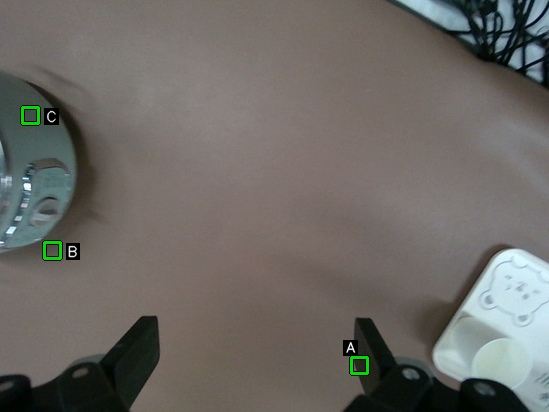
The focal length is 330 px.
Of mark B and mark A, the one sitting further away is mark B.
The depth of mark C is 15.5 inches.
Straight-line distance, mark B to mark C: 8.3 inches.
